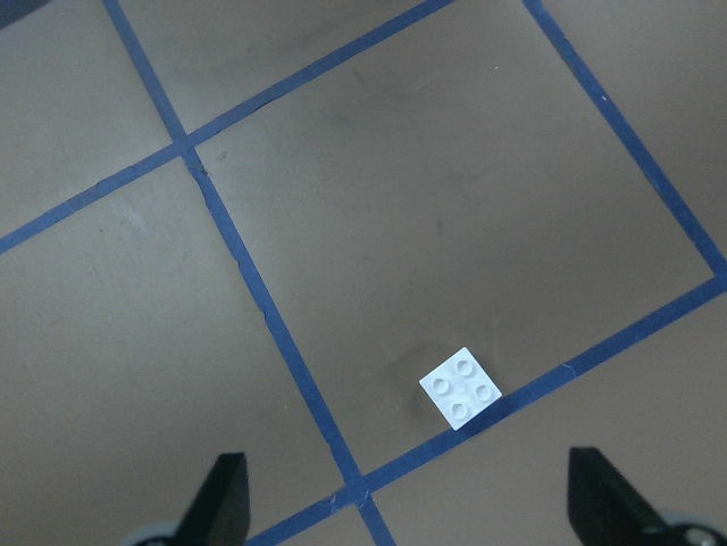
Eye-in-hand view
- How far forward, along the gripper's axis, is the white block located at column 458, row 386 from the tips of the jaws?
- About 12.0 cm along the axis.
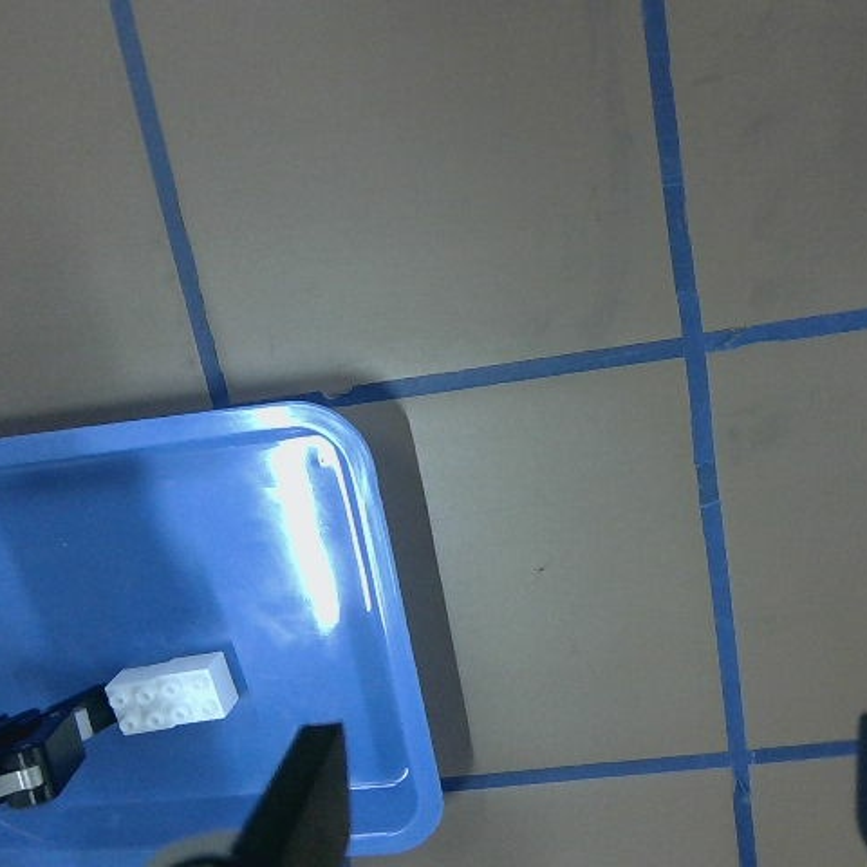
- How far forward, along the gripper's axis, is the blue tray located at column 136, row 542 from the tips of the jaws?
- About 30.3 cm along the axis.
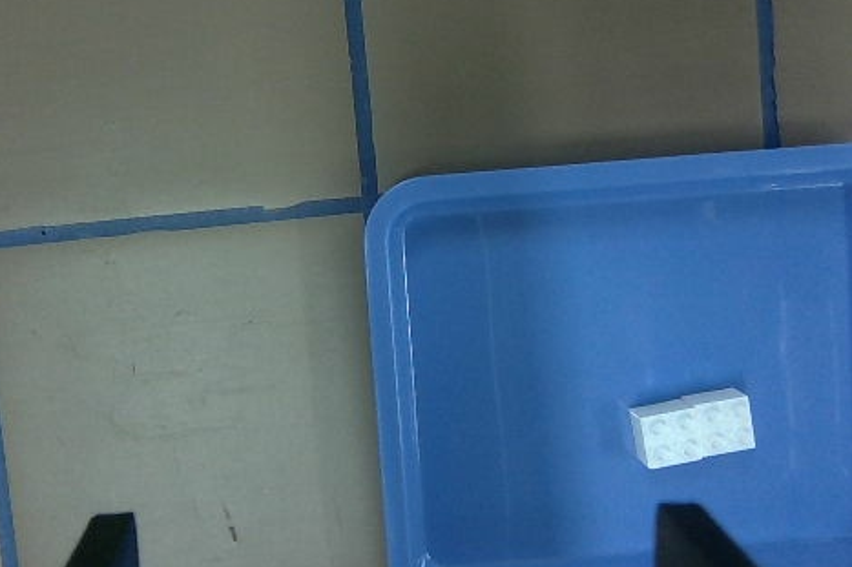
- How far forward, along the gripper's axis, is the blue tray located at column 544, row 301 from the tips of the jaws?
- About 34.6 cm along the axis.
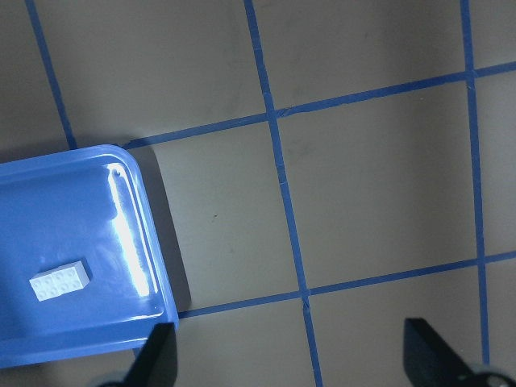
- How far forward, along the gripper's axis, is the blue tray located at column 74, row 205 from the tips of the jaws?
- About 31.9 cm along the axis.
